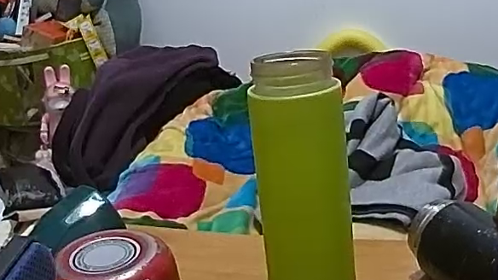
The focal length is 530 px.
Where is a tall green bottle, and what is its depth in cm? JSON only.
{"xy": [293, 92], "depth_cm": 32.5}
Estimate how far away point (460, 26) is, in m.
1.89
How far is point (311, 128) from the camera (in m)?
0.33
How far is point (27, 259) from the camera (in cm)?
10.0
